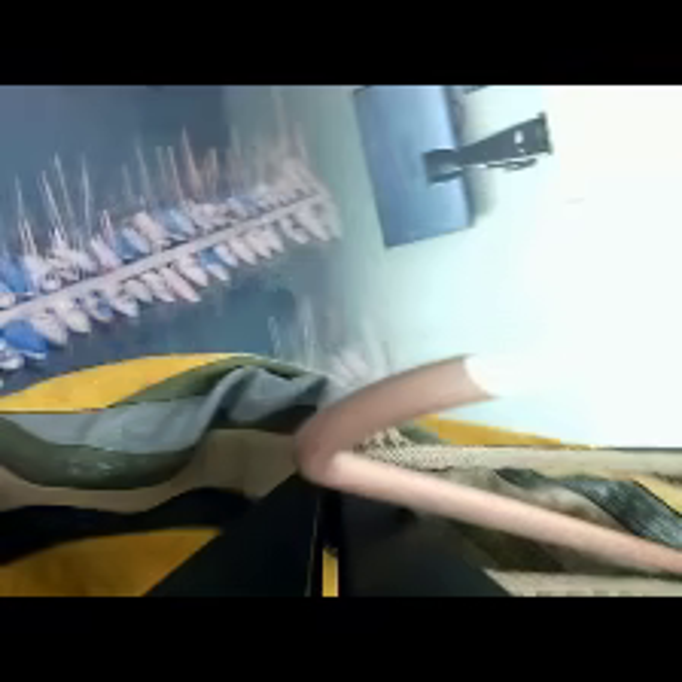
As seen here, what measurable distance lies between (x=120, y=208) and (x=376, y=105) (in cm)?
25.6

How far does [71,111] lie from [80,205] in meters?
0.042

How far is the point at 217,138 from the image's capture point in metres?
0.393

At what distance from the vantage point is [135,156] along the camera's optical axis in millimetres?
344

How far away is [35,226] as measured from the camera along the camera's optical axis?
0.296 meters

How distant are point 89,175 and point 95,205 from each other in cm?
1.3

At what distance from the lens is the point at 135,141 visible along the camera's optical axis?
0.345 metres

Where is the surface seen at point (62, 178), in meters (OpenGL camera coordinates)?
(-0.109, 0.074, -0.309)

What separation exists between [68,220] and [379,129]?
28.1 cm

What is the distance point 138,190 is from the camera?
0.343m

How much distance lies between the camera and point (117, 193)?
1.091ft

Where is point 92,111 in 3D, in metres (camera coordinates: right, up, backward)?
(-0.101, 0.108, -0.327)

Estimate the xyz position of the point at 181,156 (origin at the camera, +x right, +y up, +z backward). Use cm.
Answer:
(-7.0, 9.9, -36.9)

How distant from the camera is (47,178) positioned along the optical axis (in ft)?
0.995

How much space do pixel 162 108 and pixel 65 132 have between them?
0.208 ft

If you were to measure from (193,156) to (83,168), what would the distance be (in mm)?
72

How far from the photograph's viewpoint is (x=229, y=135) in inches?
15.77

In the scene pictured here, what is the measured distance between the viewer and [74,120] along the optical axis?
0.318 m
